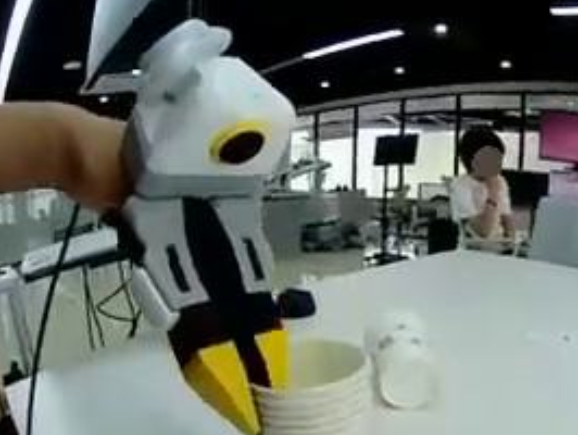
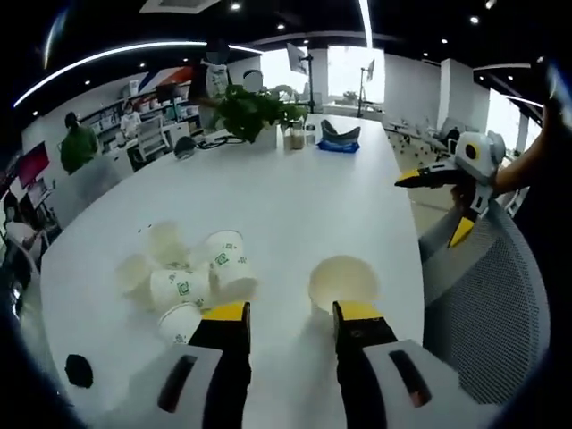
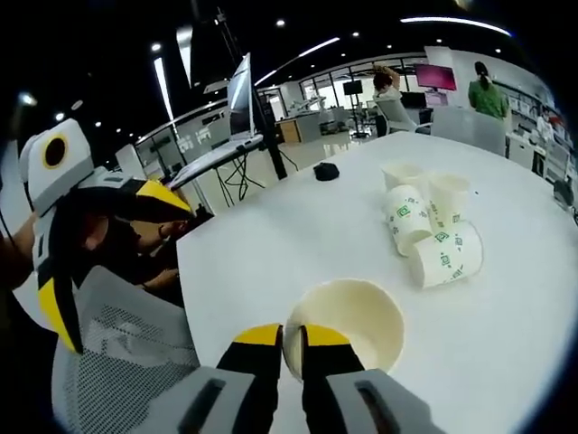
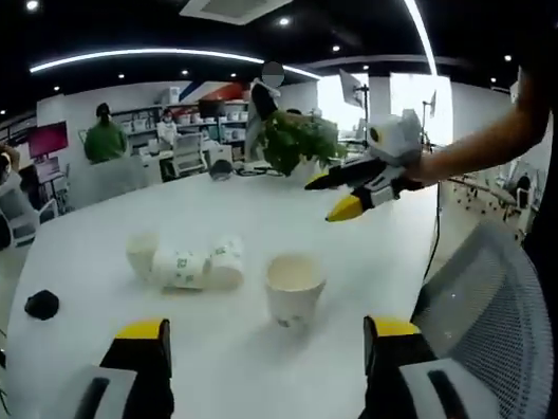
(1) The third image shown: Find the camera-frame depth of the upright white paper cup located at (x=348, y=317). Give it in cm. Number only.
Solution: 11.9
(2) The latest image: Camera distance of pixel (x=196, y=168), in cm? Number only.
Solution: 302.0
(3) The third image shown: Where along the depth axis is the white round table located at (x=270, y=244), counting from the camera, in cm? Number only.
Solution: 33.5
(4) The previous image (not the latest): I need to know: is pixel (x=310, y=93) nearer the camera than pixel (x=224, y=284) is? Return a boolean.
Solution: False
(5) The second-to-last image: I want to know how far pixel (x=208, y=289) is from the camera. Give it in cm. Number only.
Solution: 28.4
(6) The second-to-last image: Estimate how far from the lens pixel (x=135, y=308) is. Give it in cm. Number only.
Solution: 18.2
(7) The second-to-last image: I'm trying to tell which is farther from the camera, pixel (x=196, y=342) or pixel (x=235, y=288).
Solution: pixel (x=235, y=288)
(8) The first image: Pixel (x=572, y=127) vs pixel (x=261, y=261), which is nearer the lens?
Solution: pixel (x=261, y=261)
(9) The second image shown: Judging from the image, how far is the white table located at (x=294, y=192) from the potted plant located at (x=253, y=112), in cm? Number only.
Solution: 36.0
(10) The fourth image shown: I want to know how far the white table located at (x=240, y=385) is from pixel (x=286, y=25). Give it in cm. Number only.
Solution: 456.8
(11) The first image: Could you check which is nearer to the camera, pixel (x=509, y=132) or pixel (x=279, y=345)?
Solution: pixel (x=279, y=345)
